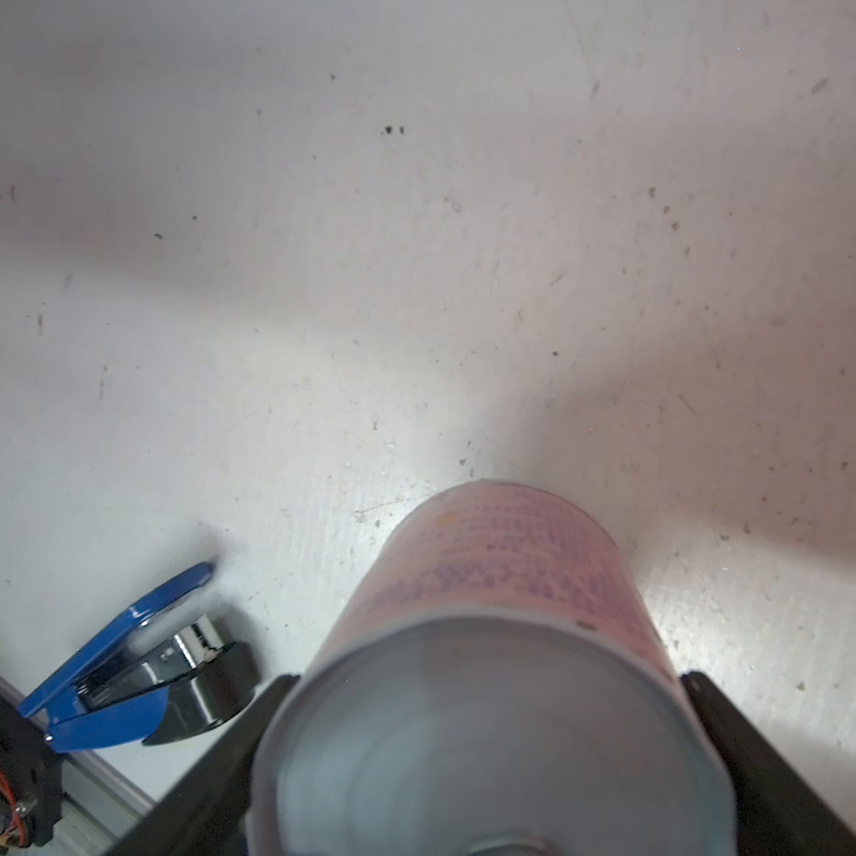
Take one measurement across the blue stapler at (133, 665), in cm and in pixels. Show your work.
Physical size ≈ 5.7 cm
Endpoints: (107, 625), (182, 738)
Size in the image = √((182 - 107)² + (738 - 625)²) = 136 px
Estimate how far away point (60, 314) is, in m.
0.25
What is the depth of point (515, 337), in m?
0.16
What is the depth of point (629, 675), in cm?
6.7
